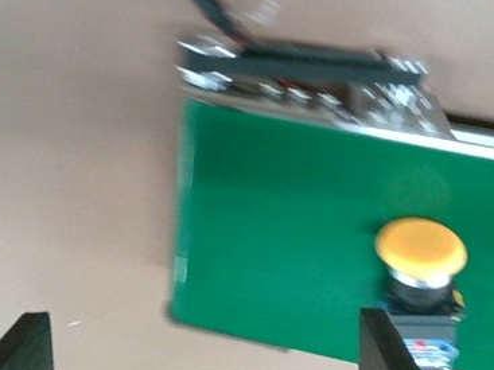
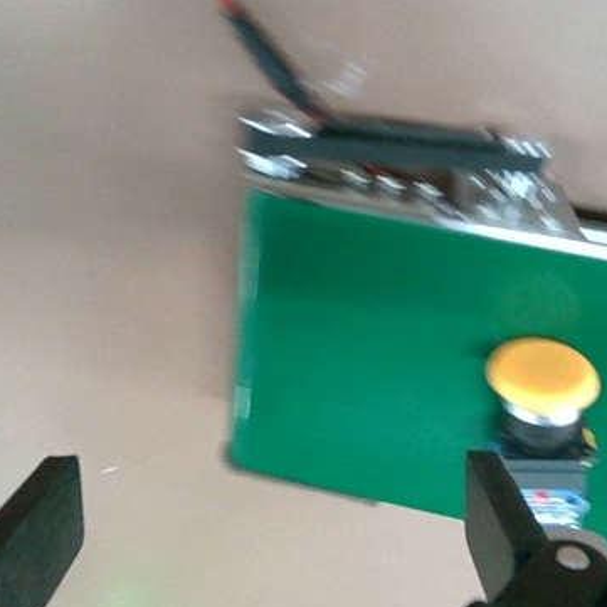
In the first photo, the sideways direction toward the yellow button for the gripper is right.
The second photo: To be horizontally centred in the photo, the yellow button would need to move left.
